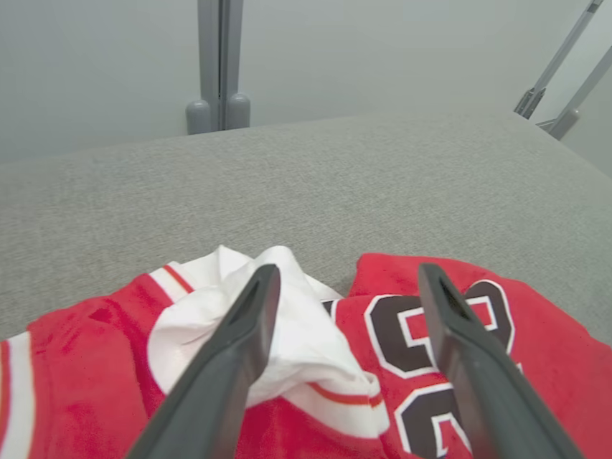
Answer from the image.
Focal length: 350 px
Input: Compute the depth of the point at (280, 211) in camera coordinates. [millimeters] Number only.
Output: 277
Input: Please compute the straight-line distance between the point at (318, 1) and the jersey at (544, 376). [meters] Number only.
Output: 0.579
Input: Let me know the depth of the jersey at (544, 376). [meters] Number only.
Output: 0.168
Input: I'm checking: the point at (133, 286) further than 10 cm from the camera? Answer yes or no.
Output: yes
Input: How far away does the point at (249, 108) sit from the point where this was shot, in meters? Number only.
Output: 0.630
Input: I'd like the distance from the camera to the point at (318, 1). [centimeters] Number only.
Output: 54.0
